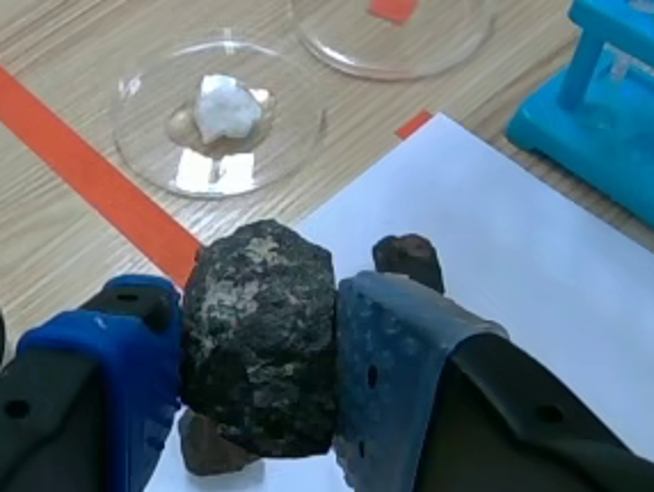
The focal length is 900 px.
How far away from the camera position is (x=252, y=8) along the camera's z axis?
0.436 m

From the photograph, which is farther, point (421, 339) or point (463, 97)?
point (463, 97)

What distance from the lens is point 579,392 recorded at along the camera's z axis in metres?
0.321

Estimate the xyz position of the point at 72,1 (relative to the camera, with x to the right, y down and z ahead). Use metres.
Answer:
(-0.124, -0.120, 0.436)

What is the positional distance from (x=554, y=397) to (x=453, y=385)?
11 mm

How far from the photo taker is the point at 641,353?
33.1 centimetres

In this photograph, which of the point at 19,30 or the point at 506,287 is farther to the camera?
the point at 19,30

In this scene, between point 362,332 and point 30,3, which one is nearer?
point 362,332

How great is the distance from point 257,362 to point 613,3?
245 mm

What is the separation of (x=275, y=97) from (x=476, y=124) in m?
0.085

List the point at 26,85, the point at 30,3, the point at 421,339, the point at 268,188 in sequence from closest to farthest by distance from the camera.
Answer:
1. the point at 421,339
2. the point at 268,188
3. the point at 26,85
4. the point at 30,3

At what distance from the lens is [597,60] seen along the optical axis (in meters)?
0.354

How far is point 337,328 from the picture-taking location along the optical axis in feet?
0.431

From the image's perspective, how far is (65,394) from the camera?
0.099 m

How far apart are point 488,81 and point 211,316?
304 millimetres

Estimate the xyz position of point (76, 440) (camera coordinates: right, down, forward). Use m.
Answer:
(-0.029, 0.022, 0.100)

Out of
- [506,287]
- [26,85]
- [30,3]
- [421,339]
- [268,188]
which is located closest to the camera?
[421,339]

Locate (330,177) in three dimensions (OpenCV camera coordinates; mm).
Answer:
(0, -27, 375)

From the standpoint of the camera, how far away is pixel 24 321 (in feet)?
1.079

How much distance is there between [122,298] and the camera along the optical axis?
128mm

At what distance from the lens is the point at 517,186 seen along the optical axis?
37.5 centimetres

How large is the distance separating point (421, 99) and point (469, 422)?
0.309 metres

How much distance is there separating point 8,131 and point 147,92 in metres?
0.064
